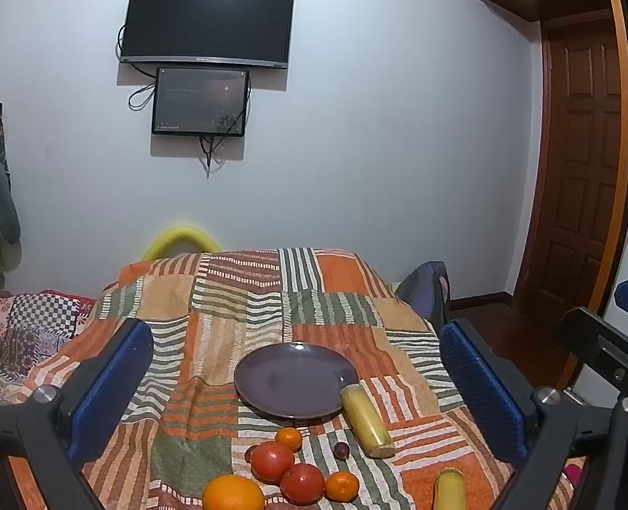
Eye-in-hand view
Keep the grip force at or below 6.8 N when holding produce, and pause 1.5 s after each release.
Find the distance between the striped patchwork blanket at (240, 310) and the camera. Answer in feet. Number only. 2.3
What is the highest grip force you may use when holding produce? The highest grip force I may use is 6.8 N.
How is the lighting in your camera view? Indoor and fairly even, slightly dim
Let me know whether the point at (554, 135) is farther from the camera than 3 ft. Yes.
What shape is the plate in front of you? Round
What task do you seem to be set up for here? Putting fruit onto a plate
